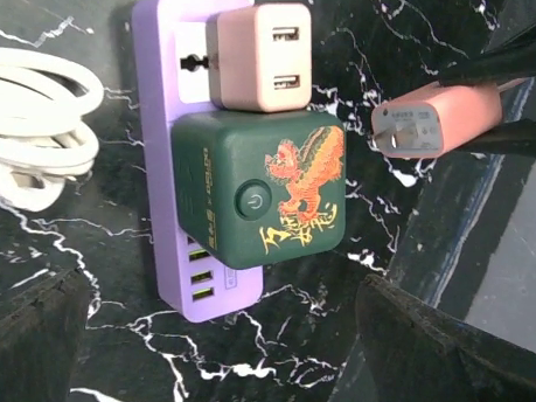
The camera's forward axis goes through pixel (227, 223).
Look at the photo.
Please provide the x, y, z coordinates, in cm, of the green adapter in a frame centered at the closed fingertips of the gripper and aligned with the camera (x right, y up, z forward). (1.3, 4.0, 3.4)
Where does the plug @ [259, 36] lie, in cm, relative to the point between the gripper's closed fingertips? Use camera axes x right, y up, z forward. (1.4, 8.8, 4.0)
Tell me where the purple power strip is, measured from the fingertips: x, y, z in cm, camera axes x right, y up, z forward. (-0.8, -1.8, 11.2)
